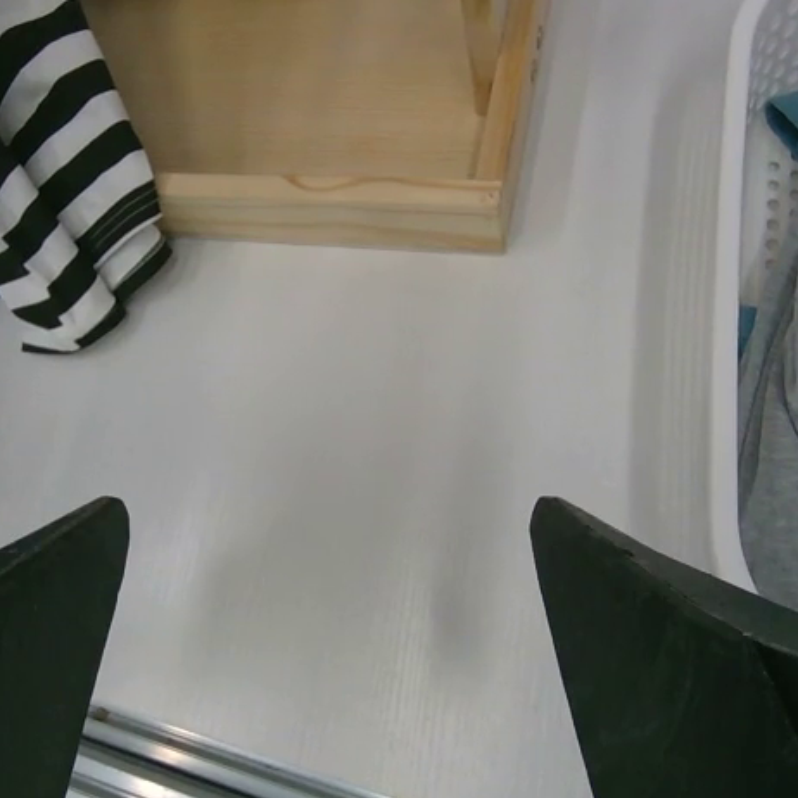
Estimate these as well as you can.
**Question:** If the camera turned away from the white perforated plastic basket @ (791, 44) by mistake, from which edge of the view would the white perforated plastic basket @ (791, 44) leave, left or right?
**Answer:** right

**Question:** To protect a centred gripper from the white perforated plastic basket @ (791, 44), on which side should a bumper pad go, right or left?
**Answer:** right

